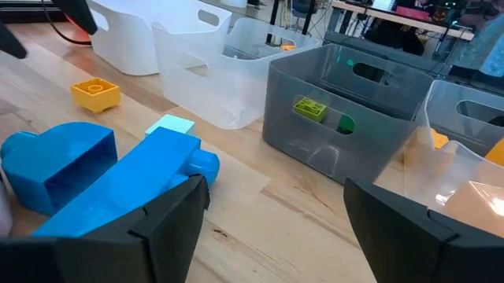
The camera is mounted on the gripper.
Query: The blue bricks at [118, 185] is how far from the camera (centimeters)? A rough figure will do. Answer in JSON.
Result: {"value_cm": 16}
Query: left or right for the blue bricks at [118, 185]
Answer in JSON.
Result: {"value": "left"}
